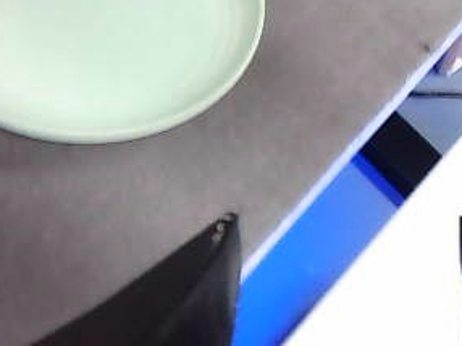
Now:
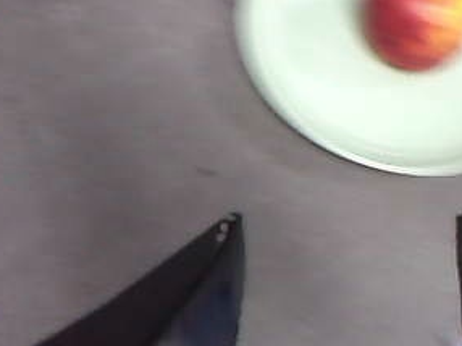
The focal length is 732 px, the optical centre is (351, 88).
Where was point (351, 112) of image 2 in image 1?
[58, 92]
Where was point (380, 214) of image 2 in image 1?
[113, 186]
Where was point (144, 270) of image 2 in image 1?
out of view
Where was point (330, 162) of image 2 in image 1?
[46, 149]
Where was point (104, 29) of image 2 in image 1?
out of view
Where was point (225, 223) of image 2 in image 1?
on the gripper
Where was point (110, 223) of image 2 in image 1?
out of view
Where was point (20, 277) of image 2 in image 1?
out of view
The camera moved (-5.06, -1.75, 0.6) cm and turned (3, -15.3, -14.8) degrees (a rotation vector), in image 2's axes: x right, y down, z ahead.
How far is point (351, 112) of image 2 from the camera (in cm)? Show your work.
In image 1: (58, 92)
Lens distortion: small
With the camera's turn undone = (58, 92) rotated by (-3, 15.3, 14.8) degrees = (269, 83)
Parallax in x = 269 − 351 = -82 px
Pixels from centre = 269 − 351 = -82 px
Depth = (focal length × move right − pixels from centre × move ahead) ÷ parallax = (732 × (-5.06) − (-82) × 0.6) ÷ (-82) = (-3703.92 − (-49.2)) ÷ (-82) = -3654.72 ÷ (-82) = 44.6 cm
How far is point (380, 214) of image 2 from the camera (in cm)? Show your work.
In image 1: (113, 186)
Lens distortion: small
With the camera's turn undone = (113, 186) rotated by (-3, 15.3, 14.8) degrees = (293, 182)
Parallax in x = 293 − 380 = -87 px
Pixels from centre = 293 − 351 = -58 px
Depth = (focal length × move right − pixels from centre × move ahead) ÷ parallax = (732 × (-5.06) − (-58) × 0.6) ÷ (-87) = (-3703.92 − (-34.8)) ÷ (-87) = -3669.12 ÷ (-87) = 42.2 cm
